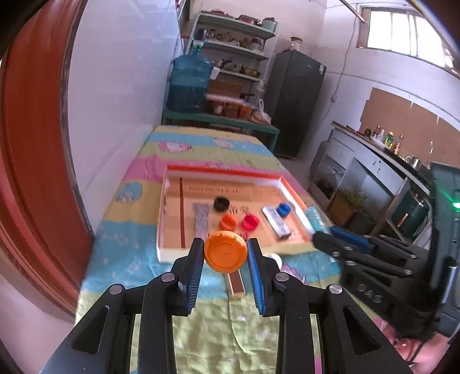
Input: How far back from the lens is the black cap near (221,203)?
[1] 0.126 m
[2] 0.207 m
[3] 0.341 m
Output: 3
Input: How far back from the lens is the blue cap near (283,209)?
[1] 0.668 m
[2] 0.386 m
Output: 2
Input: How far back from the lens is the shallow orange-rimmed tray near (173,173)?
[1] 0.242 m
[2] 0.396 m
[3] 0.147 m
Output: 2
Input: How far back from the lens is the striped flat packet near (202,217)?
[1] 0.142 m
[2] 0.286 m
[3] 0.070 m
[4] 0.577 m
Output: 2
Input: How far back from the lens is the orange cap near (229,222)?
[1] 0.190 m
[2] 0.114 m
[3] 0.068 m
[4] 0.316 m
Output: 4
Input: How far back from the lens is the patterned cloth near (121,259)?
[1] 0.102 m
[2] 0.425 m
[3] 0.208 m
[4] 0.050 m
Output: 3
